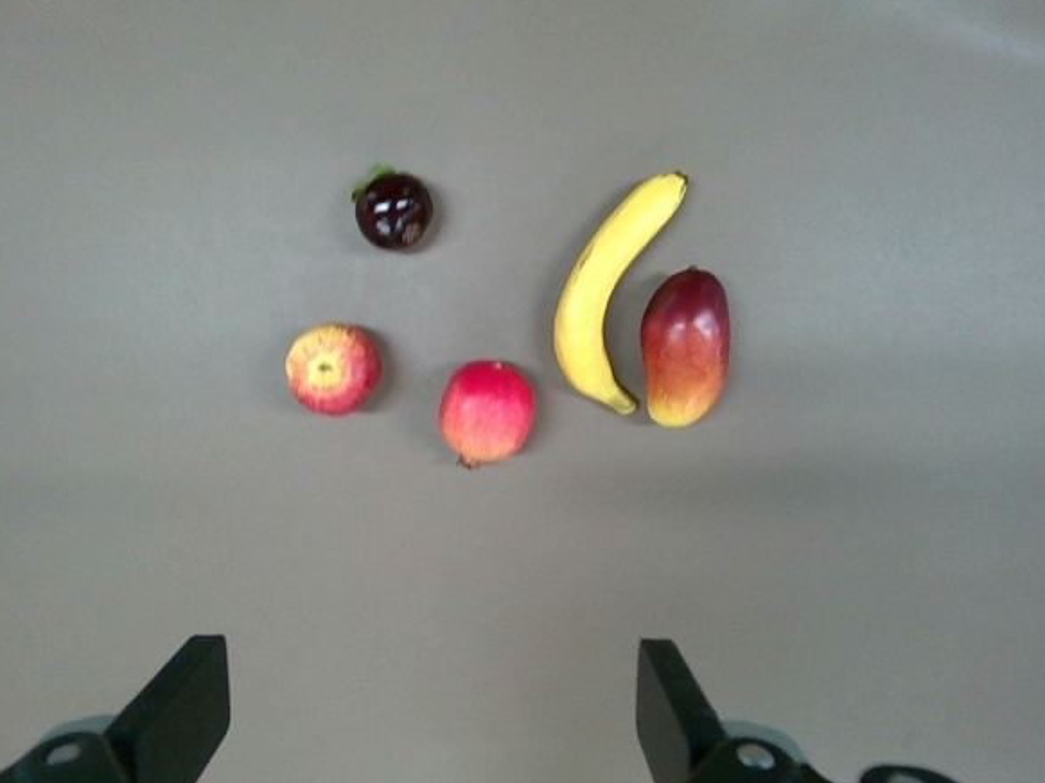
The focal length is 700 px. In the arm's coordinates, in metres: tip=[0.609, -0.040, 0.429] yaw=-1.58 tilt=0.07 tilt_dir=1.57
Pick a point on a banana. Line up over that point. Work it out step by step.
Banana: at (647, 207)
Going straight down, the gripper lands at: (499, 449)
Gap right in the image ~ 0.113 m
Gap up in the image ~ 0.181 m
Image right, in the arm's axes = (cos(yaw), sin(yaw)) = (cos(-1.58), sin(-1.58)) = (-0.009, -1.000)
Image up, in the arm's axes = (-sin(yaw), cos(yaw)) = (1.000, -0.009)
Move = gap right * image right + gap up * image up = 0.113 * (-0.009, -1.000) + 0.181 * (1.000, -0.009) = (0.180, -0.115) m
Goal = tip + move = (0.609, -0.040) + (0.180, -0.115) = (0.789, -0.155) m
Distance to move = sqrt(0.180**2 + (-0.115)**2) = 0.214 m
Lined up to begin with (within 0.02 m)? 0.214 >= 0.02, so no
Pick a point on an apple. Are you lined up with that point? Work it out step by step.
Apple: at (333, 360)
Going straight down, the gripper lands at: (499, 449)
Gap right in the image ~ -0.126 m
Gap up in the image ~ 0.070 m
Image right, in the arm's axes = (cos(yaw), sin(yaw)) = (cos(-1.58), sin(-1.58)) = (-0.009, -1.000)
Image up, in the arm's axes = (-sin(yaw), cos(yaw)) = (1.000, -0.009)
Move = gap right * image right + gap up * image up = -0.126 * (-0.009, -1.000) + 0.070 * (1.000, -0.009) = (0.071, 0.125) m
Goal = tip + move = (0.609, -0.040) + (0.071, 0.125) = (0.680, 0.085) m
Distance to move = sqrt(0.071**2 + 0.125**2) = 0.144 m
Lined up (within 0.02 m)? 0.144 >= 0.02, so no
